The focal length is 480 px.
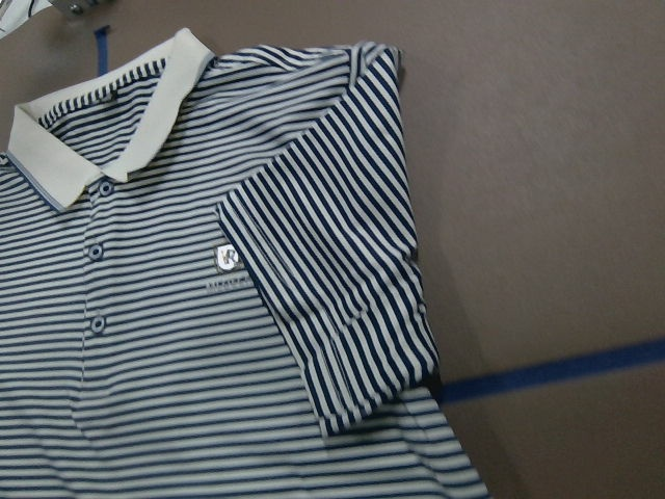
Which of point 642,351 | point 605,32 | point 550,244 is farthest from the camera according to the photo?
point 605,32

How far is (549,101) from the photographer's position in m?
0.26

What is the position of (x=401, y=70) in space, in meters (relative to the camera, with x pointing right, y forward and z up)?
(0.042, 0.300, 0.111)

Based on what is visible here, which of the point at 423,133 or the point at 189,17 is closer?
the point at 423,133

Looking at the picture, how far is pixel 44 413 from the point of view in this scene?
30.7 centimetres

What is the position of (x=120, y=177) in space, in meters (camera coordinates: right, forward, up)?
(-0.151, 0.339, 0.050)

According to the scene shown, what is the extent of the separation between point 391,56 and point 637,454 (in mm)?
240

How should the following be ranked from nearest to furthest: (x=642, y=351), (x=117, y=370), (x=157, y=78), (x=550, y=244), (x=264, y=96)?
(x=642, y=351), (x=550, y=244), (x=117, y=370), (x=264, y=96), (x=157, y=78)

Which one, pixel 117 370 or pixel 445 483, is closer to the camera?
pixel 445 483

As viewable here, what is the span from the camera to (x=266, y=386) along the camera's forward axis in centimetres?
26.6

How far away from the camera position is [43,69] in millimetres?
425

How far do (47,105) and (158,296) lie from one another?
204 millimetres

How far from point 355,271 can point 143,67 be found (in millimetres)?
244

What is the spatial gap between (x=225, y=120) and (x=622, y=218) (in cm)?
24.8

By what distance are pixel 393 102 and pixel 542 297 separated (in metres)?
0.13

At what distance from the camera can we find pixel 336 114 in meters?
0.29

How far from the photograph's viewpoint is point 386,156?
269 millimetres

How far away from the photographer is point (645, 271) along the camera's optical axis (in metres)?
0.22

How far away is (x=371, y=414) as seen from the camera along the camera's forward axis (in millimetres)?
241

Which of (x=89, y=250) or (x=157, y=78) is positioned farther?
(x=157, y=78)

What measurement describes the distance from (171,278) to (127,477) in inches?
4.66

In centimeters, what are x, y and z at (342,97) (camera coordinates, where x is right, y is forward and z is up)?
(0.5, 30.0, 9.4)

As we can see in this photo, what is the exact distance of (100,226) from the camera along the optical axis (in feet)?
1.10
